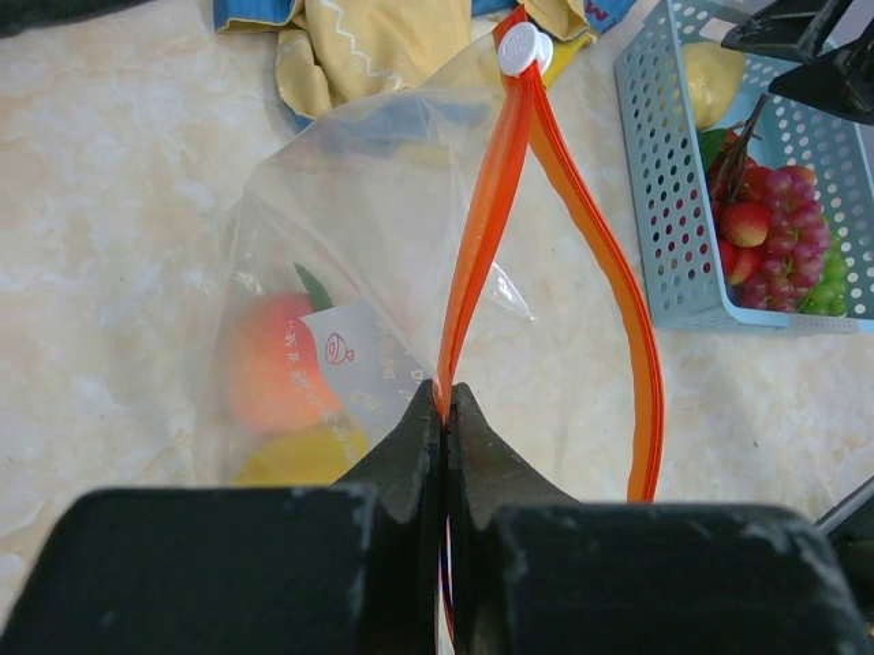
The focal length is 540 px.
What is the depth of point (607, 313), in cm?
43.7
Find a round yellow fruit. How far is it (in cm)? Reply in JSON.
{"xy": [314, 456], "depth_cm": 32.7}
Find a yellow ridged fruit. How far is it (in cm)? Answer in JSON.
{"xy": [714, 68], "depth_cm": 43.8}
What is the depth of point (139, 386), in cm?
30.6
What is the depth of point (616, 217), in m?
0.466
